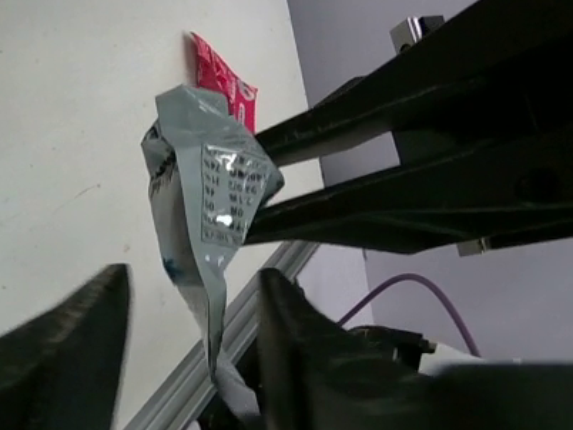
(1) Answer this for the image: the spot at pixel <331, 133> closer to the camera than the spot at pixel <90, 261>? True or false?
Solution: true
(2) Estimate how far the spot at pixel <148, 410> lies from the spot at pixel <235, 271> in the physical scene. Give it in centimeters.
Solution: about 14.9 cm
(3) Give me the range from the camera to the spot at pixel <235, 271>. Give it in centimeters.
Solution: about 49.4 cm
(4) depth from camera for the spot at pixel <2, 147>
Give it in centimeters.
Solution: about 27.8 cm
(5) Estimate the distance that separates the spot at pixel <335, 350> and the spot at pixel <2, 147>. Give it in centimeters.
Solution: about 25.2 cm
(6) Say which is more distant from the camera: the spot at pixel <148, 410> or the spot at pixel <405, 333>.
Solution: the spot at pixel <405, 333>
(7) Give me the range from the camera to the spot at pixel <335, 350>. Give it in centimeters.
Solution: about 9.0 cm
